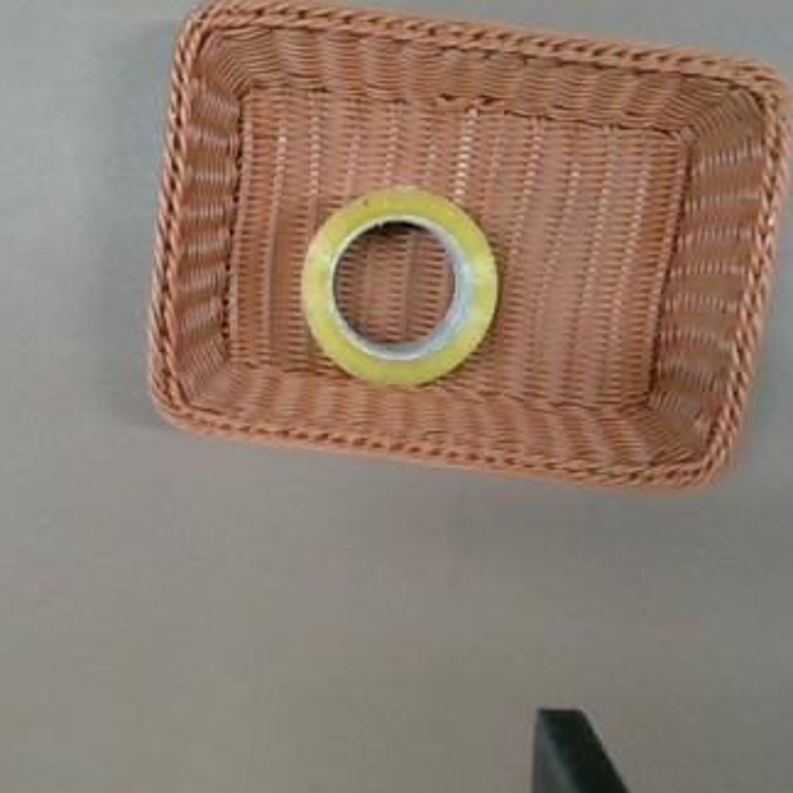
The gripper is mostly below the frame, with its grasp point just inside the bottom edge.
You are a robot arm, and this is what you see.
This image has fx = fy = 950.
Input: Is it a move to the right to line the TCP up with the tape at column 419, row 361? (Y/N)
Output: Y
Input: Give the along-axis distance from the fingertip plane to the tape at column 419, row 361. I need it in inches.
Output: Roughly 16 inches
